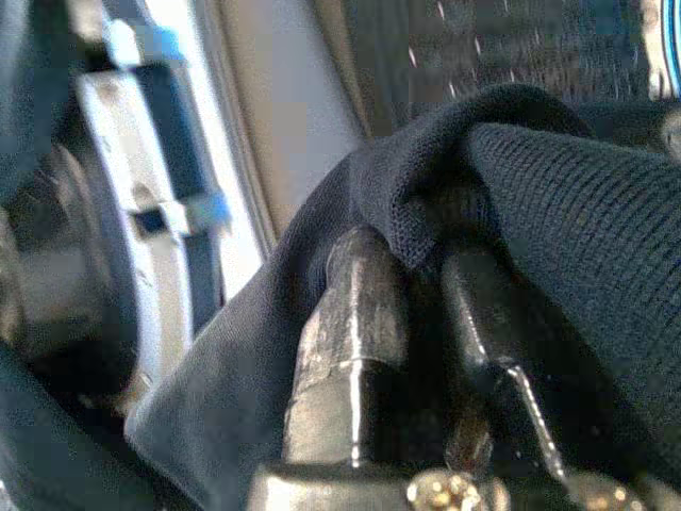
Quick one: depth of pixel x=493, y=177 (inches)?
2.7 inches
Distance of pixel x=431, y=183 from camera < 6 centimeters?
no
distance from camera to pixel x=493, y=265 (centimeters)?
7.0 centimeters
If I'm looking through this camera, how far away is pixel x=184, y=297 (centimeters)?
23.4 centimeters
